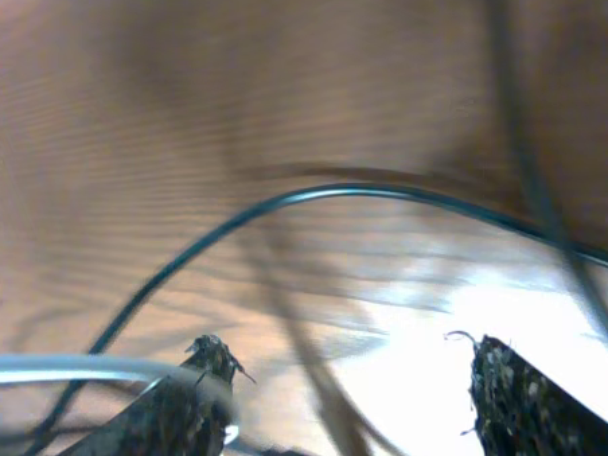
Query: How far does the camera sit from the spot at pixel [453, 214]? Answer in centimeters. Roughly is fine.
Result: 14
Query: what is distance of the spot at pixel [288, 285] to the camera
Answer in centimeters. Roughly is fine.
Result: 18
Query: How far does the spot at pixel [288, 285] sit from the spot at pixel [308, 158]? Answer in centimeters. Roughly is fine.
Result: 5
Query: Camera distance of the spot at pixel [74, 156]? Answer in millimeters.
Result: 261
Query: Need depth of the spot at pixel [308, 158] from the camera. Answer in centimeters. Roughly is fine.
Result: 17
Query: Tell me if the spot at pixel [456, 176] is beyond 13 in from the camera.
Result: no
